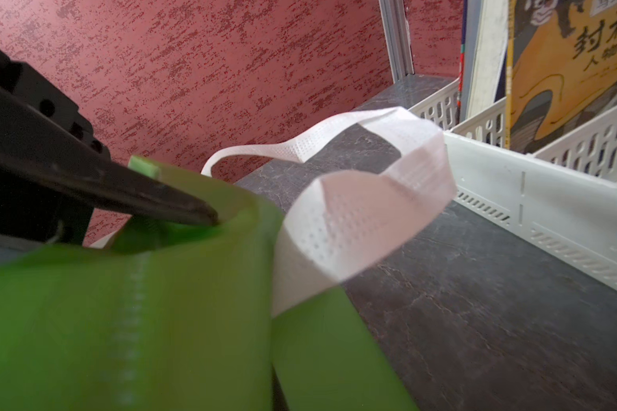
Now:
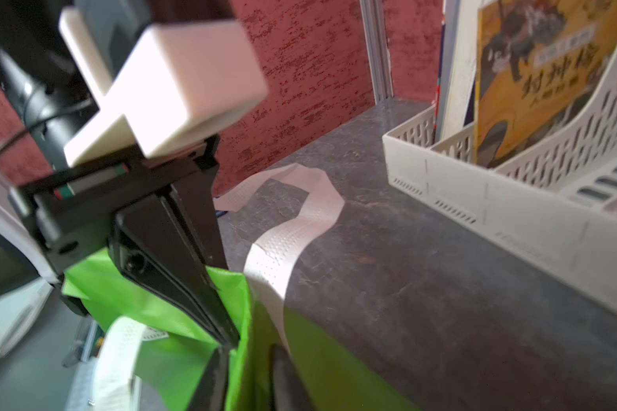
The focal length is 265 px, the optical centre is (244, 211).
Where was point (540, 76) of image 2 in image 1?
[600, 27]
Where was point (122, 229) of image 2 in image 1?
moved
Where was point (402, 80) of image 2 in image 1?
[424, 53]
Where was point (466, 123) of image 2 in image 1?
[498, 97]
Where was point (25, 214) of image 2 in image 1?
moved
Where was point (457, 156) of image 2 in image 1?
[486, 139]
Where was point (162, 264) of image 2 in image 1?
moved
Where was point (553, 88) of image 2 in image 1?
out of view
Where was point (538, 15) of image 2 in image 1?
out of view
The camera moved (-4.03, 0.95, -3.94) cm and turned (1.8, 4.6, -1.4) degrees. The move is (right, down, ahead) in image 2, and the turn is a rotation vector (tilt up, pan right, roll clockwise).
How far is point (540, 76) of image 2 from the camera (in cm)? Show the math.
In image 1: (600, 27)
Lens distortion: small, but non-square pixels can throw off triangulation
Depth ≈ 25.9 cm
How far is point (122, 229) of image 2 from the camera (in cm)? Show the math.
In image 1: it moved, so can't triangulate
Depth ≈ 11.2 cm
